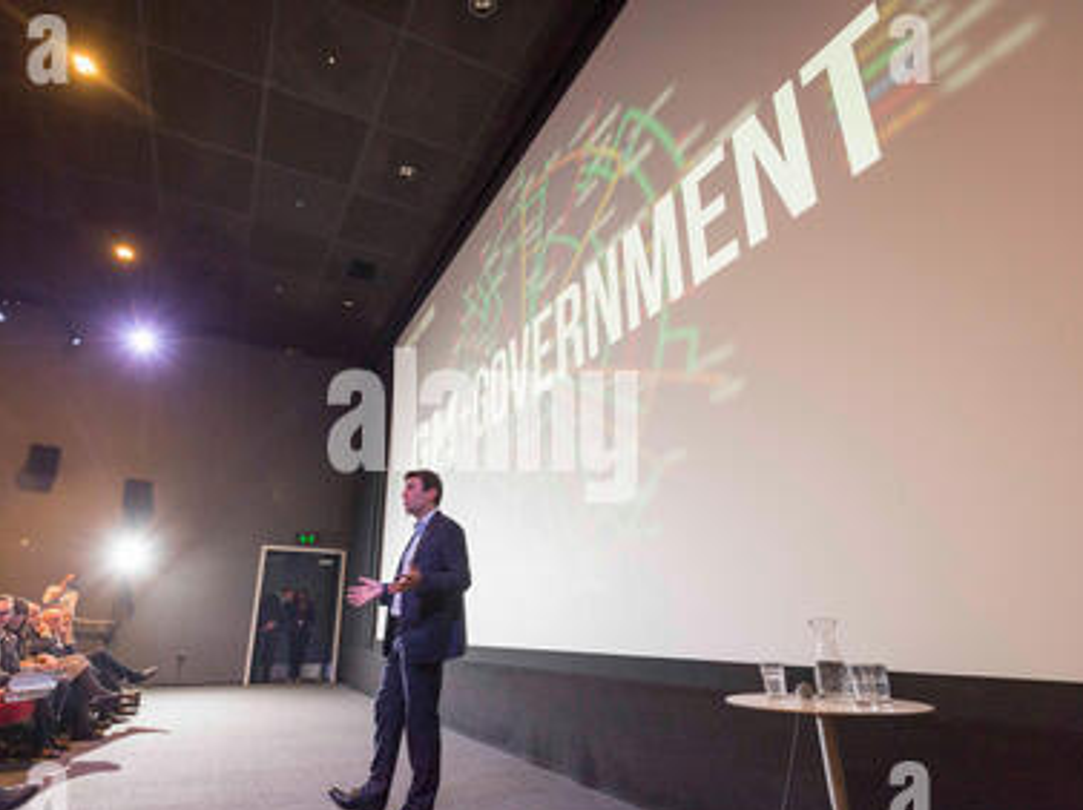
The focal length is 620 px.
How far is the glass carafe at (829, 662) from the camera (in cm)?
153.6
